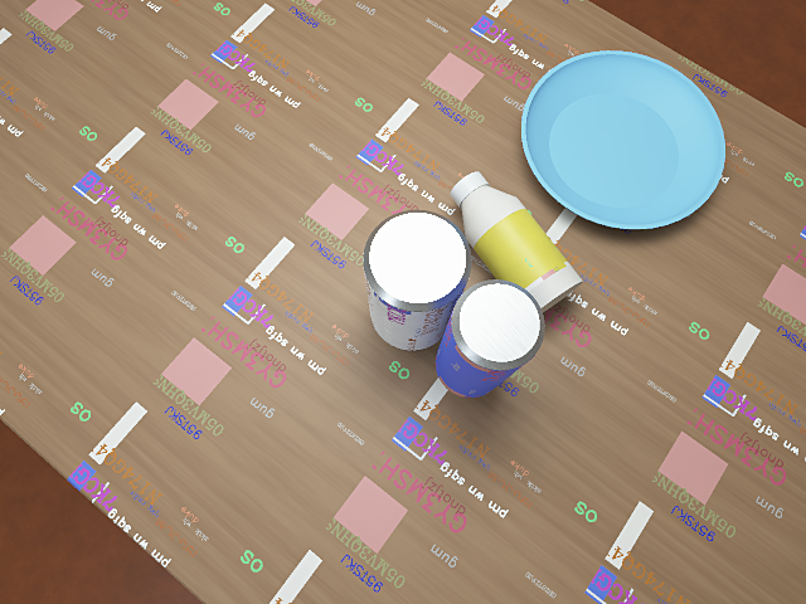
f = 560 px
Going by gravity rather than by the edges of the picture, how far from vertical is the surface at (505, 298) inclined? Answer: 90 degrees
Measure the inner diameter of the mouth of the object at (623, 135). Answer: 165 millimeters
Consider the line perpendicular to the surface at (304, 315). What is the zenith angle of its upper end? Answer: 0 degrees
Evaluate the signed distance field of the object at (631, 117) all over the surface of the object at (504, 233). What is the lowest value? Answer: 28 millimeters
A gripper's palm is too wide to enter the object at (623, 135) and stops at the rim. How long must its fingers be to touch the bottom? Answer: 21 millimeters
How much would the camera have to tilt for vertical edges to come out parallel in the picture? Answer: 73 degrees
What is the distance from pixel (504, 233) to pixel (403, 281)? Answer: 123 millimeters
